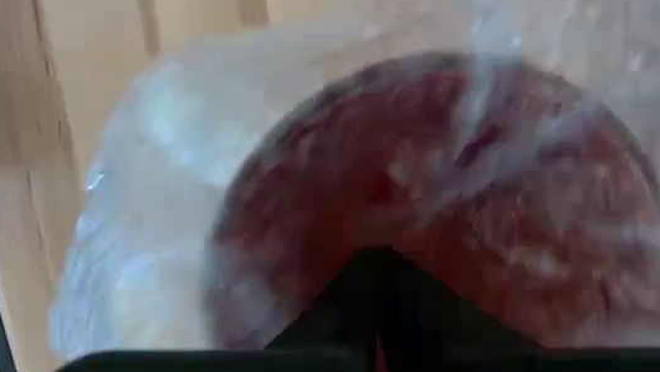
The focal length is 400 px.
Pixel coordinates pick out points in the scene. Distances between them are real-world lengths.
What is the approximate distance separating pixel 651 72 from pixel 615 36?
0.066 feet

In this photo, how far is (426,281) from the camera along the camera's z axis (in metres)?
0.079

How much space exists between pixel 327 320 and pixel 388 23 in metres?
0.122

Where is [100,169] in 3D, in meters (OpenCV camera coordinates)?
(-0.093, -0.006, 0.165)

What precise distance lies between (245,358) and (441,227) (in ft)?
0.289

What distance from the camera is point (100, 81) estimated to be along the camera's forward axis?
0.530ft

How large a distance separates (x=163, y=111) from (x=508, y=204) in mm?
130

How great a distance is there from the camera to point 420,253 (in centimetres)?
11.3

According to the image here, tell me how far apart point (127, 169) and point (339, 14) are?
0.336 ft

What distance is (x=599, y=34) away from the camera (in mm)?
147

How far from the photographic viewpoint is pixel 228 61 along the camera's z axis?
157 mm

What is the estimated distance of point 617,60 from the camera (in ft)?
0.488

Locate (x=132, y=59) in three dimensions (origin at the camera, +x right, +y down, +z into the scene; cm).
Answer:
(-7.7, -4.9, 16.0)

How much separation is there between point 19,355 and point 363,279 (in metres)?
0.189

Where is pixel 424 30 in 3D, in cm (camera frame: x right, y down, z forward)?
(3.5, -5.8, 15.0)

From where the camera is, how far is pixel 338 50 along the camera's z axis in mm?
153

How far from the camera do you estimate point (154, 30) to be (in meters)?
0.157

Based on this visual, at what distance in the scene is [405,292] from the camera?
76mm
